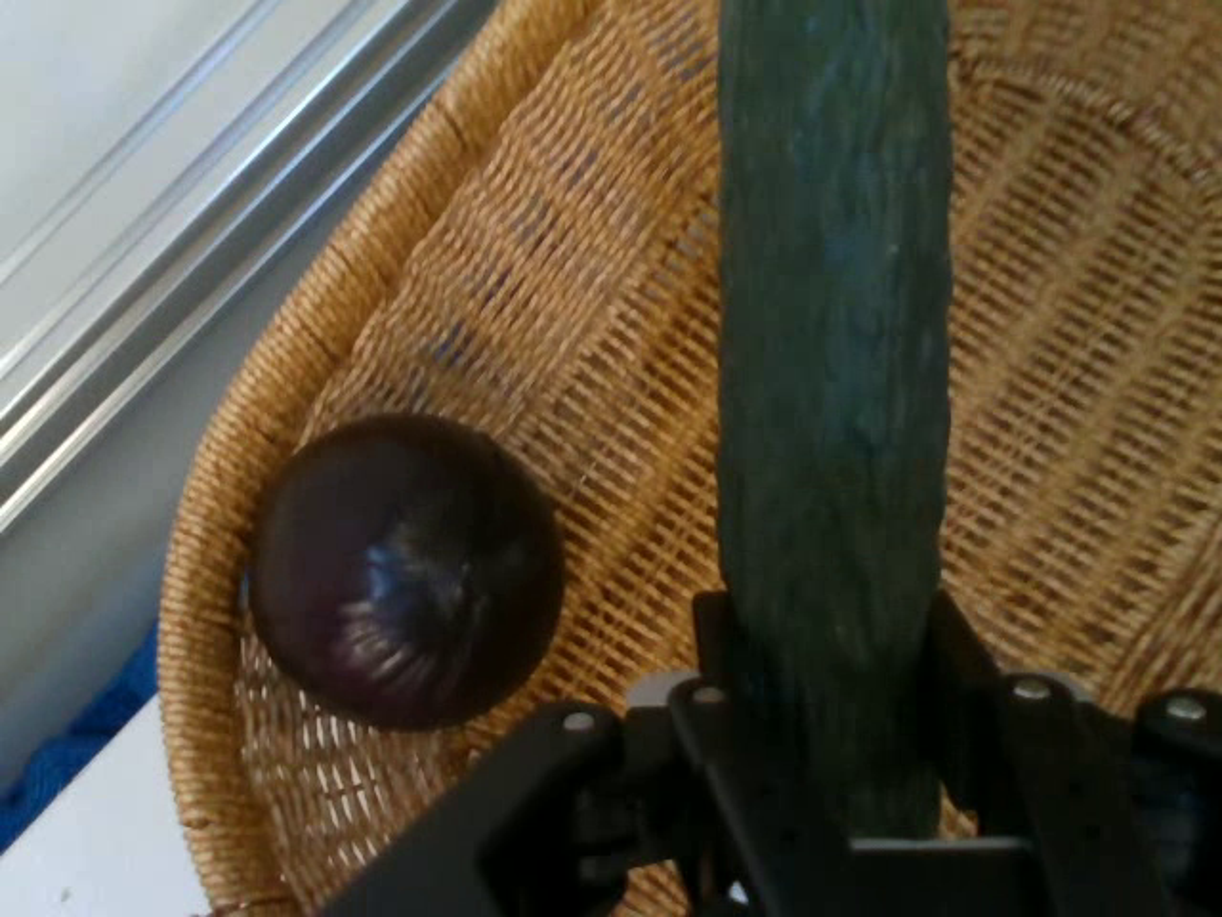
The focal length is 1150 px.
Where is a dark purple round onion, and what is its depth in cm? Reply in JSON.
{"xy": [405, 570], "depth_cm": 26.3}
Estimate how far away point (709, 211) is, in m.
0.351
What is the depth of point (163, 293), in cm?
42.8
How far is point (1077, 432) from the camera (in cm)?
32.8
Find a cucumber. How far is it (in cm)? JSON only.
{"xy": [835, 383], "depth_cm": 14.5}
